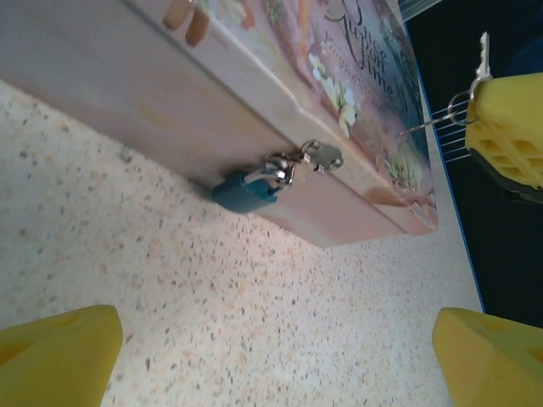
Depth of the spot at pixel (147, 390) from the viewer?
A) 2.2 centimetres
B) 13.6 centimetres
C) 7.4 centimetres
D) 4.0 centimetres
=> B) 13.6 centimetres
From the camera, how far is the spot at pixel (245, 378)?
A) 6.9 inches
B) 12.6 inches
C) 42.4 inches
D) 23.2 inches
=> A) 6.9 inches
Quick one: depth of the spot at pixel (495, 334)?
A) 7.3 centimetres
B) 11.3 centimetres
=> A) 7.3 centimetres
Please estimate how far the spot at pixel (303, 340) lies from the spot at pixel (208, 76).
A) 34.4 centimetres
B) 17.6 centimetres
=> B) 17.6 centimetres
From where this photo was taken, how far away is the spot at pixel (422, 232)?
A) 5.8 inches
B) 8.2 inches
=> B) 8.2 inches
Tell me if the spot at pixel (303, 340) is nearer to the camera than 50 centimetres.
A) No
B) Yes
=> B) Yes
